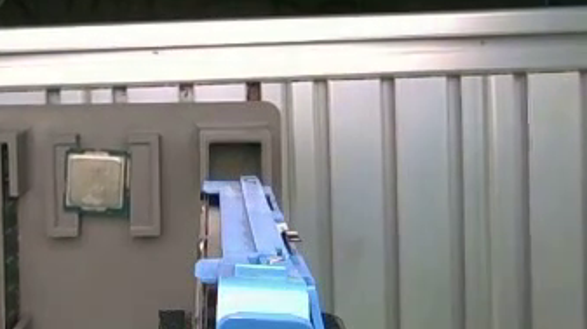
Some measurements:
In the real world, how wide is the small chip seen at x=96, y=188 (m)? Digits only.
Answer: 0.035
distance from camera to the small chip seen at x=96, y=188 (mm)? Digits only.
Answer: 393
